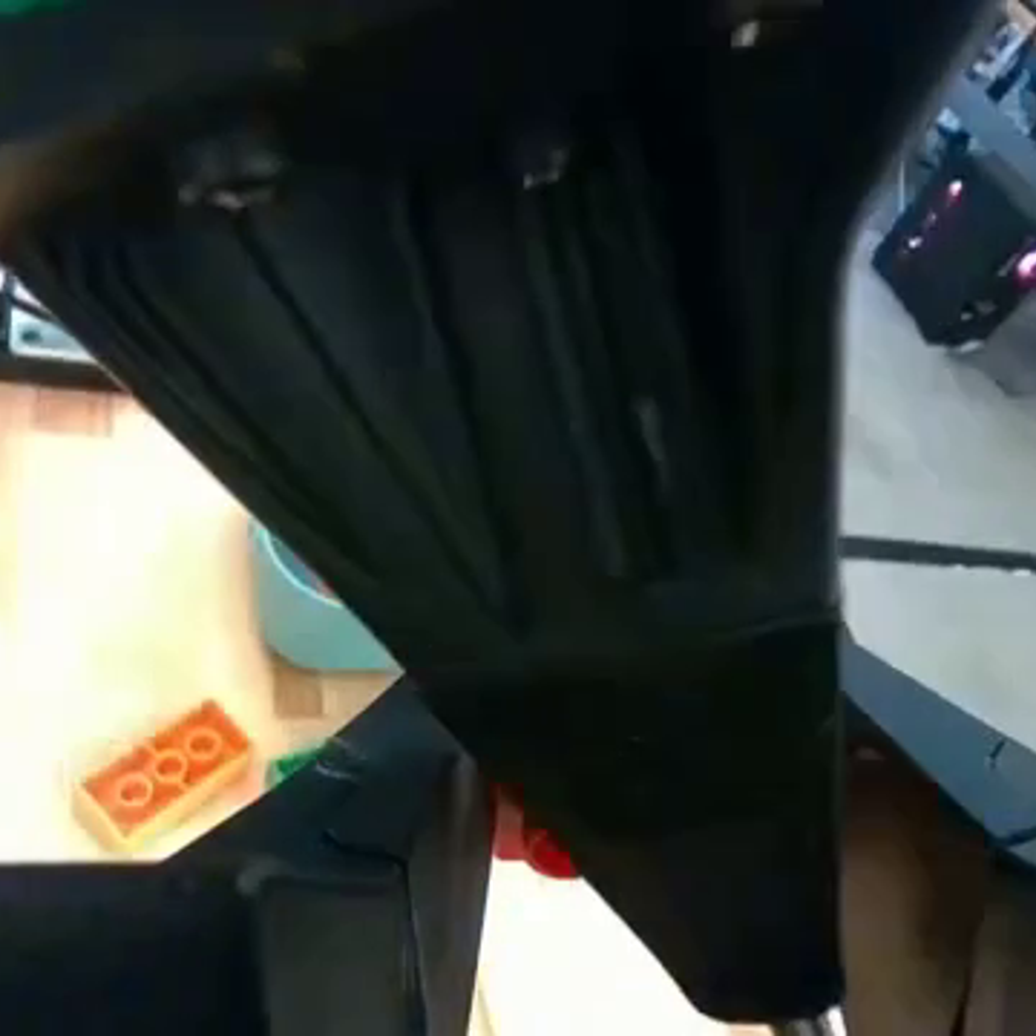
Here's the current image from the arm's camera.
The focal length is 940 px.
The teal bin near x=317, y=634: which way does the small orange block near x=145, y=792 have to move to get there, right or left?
right
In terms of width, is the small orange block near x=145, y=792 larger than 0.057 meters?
no
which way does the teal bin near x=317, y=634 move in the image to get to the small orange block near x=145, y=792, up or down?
down
